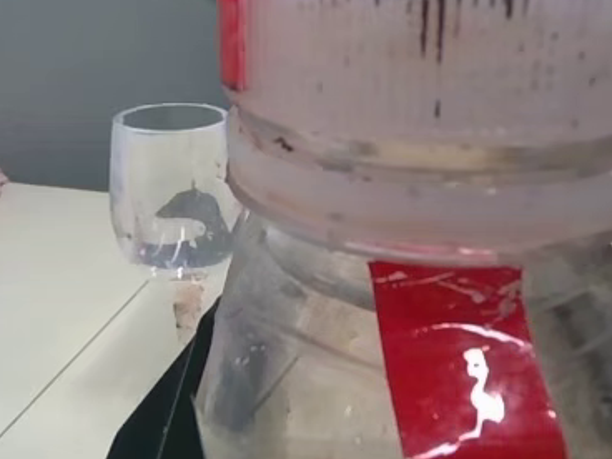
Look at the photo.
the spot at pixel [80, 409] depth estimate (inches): 15.8
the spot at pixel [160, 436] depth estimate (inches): 2.6
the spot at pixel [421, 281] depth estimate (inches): 2.4
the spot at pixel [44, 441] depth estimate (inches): 14.8
